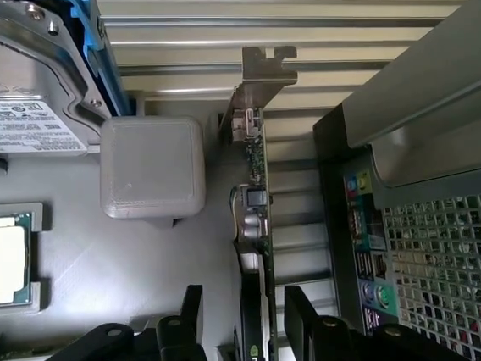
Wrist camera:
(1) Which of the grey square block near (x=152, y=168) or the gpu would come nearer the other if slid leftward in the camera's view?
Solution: The gpu.
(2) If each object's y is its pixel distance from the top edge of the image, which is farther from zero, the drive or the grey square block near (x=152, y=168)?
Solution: The grey square block.
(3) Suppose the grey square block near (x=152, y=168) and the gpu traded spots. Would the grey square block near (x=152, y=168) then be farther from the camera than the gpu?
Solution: Yes.
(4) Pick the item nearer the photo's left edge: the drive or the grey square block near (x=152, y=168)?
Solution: The drive.
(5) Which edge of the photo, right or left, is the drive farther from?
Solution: Right.
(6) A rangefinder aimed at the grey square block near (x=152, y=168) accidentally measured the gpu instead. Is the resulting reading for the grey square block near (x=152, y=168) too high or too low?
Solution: Too high.
